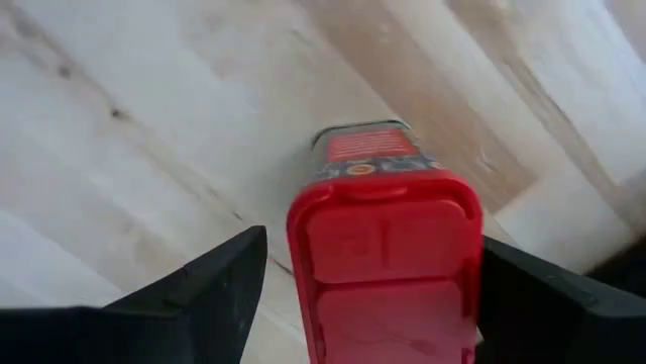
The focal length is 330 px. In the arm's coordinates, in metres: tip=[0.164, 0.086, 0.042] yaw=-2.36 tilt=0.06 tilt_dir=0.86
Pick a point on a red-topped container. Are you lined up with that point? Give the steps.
Red-topped container: at (385, 218)
Where the gripper would land: (361, 239)
Gap right in the picture ≈ 0.003 m
Gap up in the picture ≈ 0.023 m
Picture right, in the arm's axes = (cos(yaw), sin(yaw)) = (cos(-2.36), sin(-2.36)) = (-0.710, -0.704)
Picture up, in the arm's axes = (-sin(yaw), cos(yaw)) = (0.704, -0.710)
Move = gap right · picture right + gap up · picture up = 0.003 · (-0.710, -0.704) + 0.023 · (0.704, -0.710) = (0.014, -0.018) m
Goal = tip + move = (0.164, 0.086) + (0.014, -0.018) = (0.178, 0.068) m
Distance to move = √(0.014² + (-0.018)²) = 0.023 m
Lined up (within 0.02 m)? 0.023 ≥ 0.02, so no
